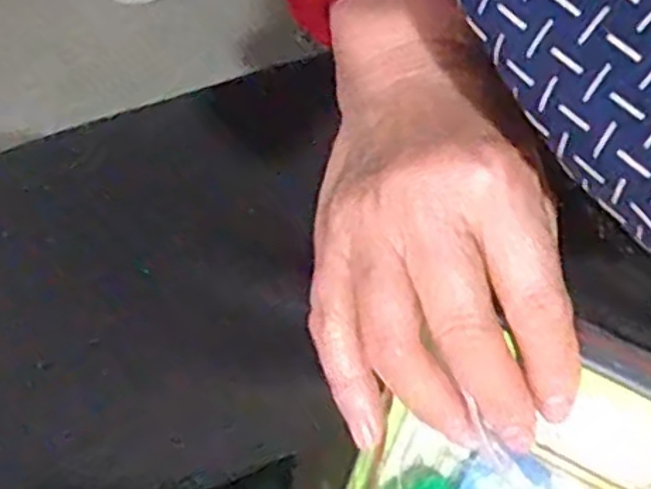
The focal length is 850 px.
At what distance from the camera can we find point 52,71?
103.6 cm

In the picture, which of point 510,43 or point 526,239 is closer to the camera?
point 510,43

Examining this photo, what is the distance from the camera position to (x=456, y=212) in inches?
10.02

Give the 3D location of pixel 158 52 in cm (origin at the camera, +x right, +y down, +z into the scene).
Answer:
(-21.1, -24.7, 110.2)

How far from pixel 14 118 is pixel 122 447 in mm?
747

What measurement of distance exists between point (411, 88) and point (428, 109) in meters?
0.020

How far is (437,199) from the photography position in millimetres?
255

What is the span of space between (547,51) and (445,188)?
6.9cm

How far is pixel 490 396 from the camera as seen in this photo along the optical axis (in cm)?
26.8

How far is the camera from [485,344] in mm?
256

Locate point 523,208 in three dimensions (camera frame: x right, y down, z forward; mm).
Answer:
(60, -11, 252)

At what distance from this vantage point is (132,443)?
352mm

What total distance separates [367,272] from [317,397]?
0.120 metres

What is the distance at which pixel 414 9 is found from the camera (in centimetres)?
30.6

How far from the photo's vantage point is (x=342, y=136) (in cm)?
30.5

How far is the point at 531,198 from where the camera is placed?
0.829 ft

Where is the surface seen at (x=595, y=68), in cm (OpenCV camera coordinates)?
(6.2, -4.0, 18.8)

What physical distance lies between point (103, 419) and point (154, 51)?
824 millimetres
